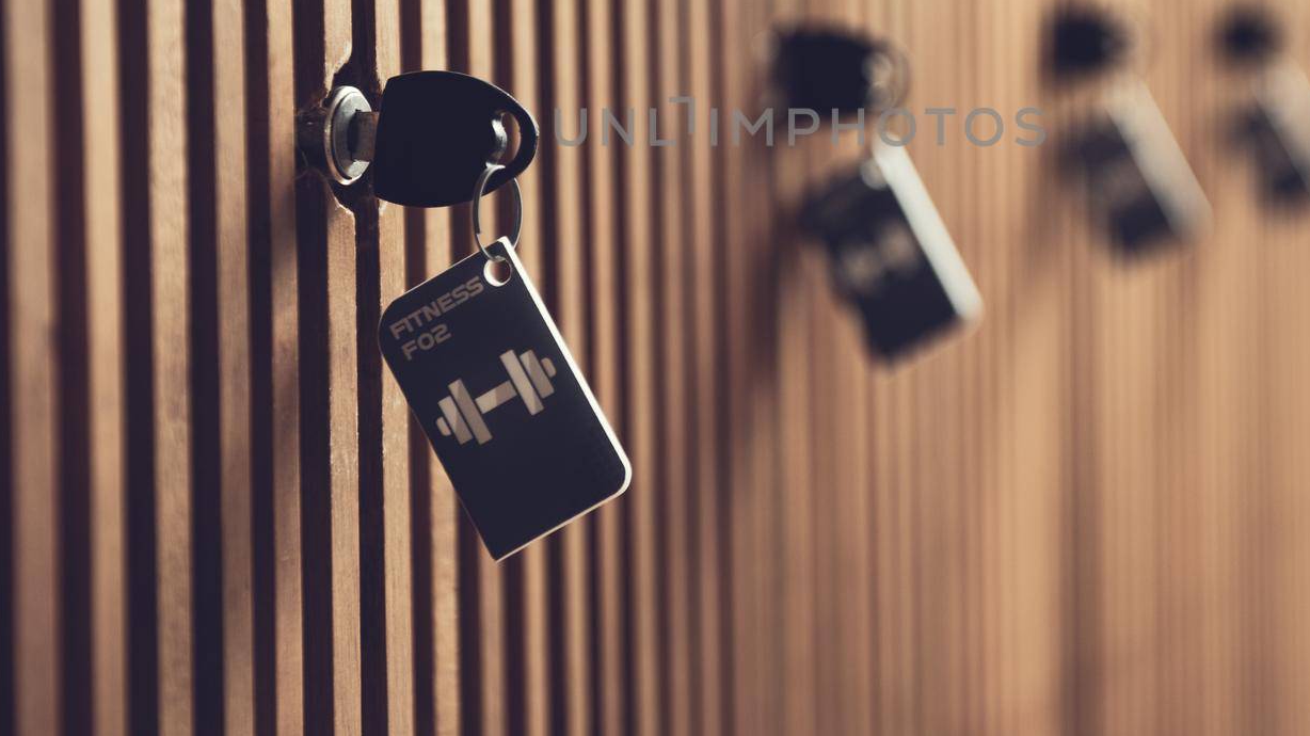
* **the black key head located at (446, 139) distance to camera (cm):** 42.2
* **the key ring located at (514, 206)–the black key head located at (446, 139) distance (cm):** 2.5
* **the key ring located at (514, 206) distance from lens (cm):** 44.1
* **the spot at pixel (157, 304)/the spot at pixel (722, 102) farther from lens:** spot at pixel (722, 102)
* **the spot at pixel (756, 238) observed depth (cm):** 63.2
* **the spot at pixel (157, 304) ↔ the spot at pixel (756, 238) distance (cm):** 24.7
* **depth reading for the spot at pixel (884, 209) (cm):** 60.5
